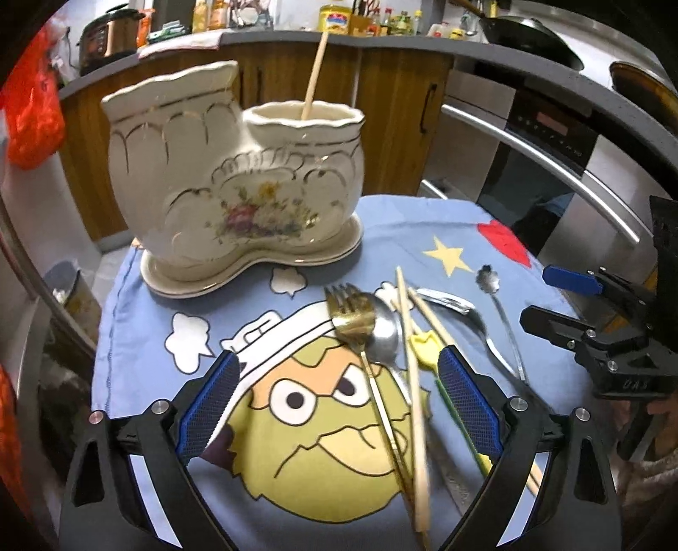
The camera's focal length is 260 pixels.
**Question:** between the loose utensils at (x=382, y=339) and the cream ceramic holder at (x=237, y=178) which is further from camera
Format: JSON
**Answer:** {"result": "loose utensils"}

**Question:** Estimate how far the blue cartoon-printed cloth at (x=140, y=339) lies from the loose utensils at (x=382, y=339) in the physical scene. Measure in metres. Format: JSON
**Answer:** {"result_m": 0.168}

**Question:** Is the spot at (x=177, y=203) nearer the camera than the spot at (x=280, y=222), or is it the reverse? Format: JSON
**Answer:** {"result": "spot at (x=177, y=203)"}

**Question:** What's the depth of the blue cartoon-printed cloth at (x=140, y=339) in this frame, in metres? Format: JSON
**Answer:** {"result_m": 0.141}

**Question:** How far back from the lens is the spot at (x=412, y=228), in metres? Format: JSON
**Answer:** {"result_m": 0.258}

**Question:** Find the distance between the spot at (x=501, y=168) and the camera. Measure in metres. Format: JSON
**Answer:** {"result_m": 0.432}

**Question:** How far is the cream ceramic holder at (x=237, y=178) away from the spot at (x=280, y=222), in metres? Format: JSON
**Answer:** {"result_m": 0.042}

